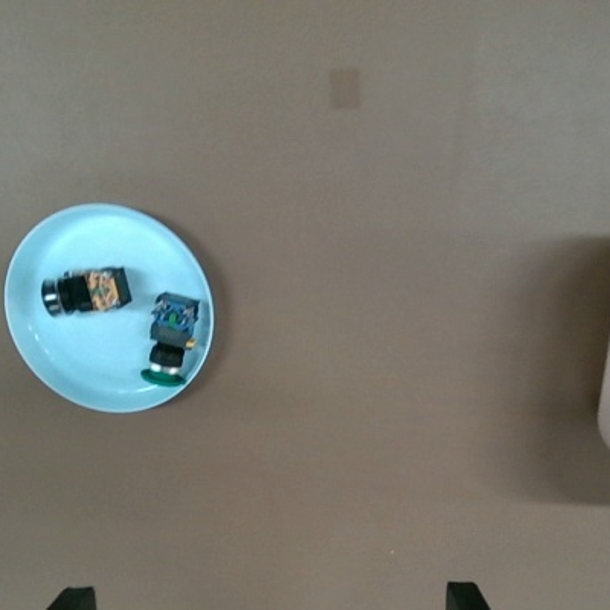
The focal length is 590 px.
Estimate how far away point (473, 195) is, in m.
0.492
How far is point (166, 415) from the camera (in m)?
0.562
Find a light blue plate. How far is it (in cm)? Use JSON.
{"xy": [89, 357], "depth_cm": 54.4}
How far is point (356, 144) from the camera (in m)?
0.483
